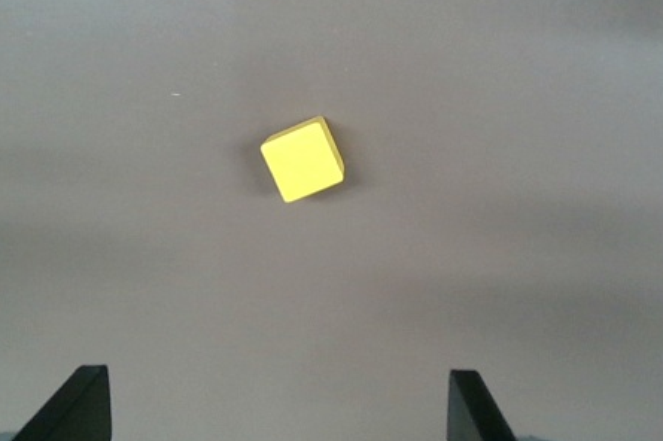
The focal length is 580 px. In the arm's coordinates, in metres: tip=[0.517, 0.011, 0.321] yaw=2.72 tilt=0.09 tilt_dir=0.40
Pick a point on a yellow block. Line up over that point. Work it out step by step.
Yellow block: pixel (304, 160)
Where the gripper would land: (327, 185)
Gap right in the picture ~ -0.016 m
Gap up in the picture ~ 0.019 m
Picture right, in the arm's axes = (cos(yaw), sin(yaw)) = (cos(2.72), sin(2.72)) = (-0.912, 0.409)
Picture up, in the arm's axes = (-sin(yaw), cos(yaw)) = (-0.409, -0.912)
Move = gap right * picture right + gap up * picture up = -0.016 * (-0.912, 0.409) + 0.019 * (-0.409, -0.912) = (0.007, -0.024) m
Goal = tip + move = (0.517, 0.011) + (0.007, -0.024) = (0.524, -0.013) m
Length of the move = sqrt(0.007**2 + (-0.024)**2) = 0.025 m
Lined up already (within 0.02 m)? 0.025 >= 0.02, so no
